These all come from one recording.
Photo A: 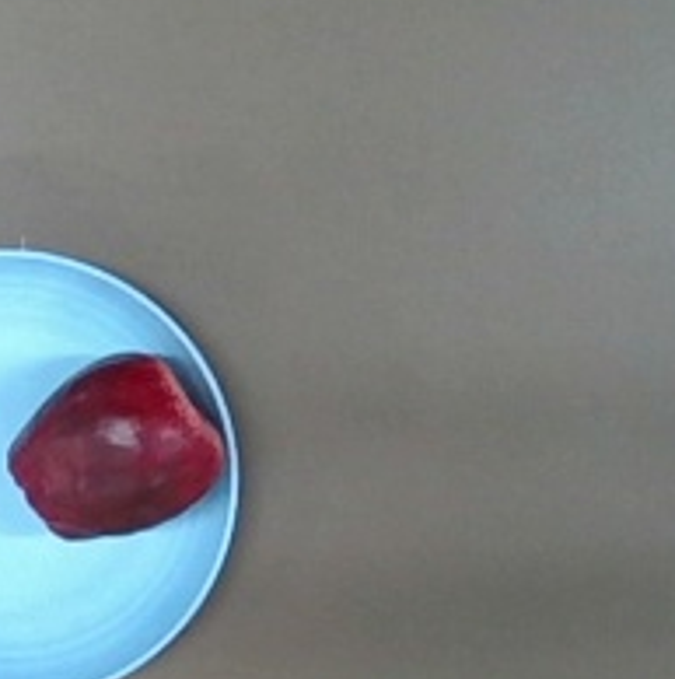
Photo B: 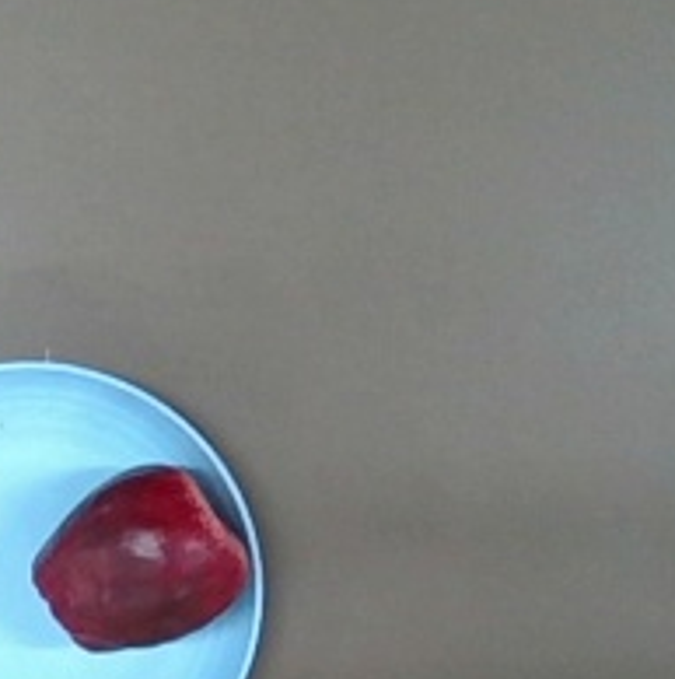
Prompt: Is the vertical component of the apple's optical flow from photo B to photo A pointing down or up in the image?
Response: up

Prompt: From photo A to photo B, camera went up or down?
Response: up

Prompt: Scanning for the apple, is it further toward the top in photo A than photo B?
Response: yes

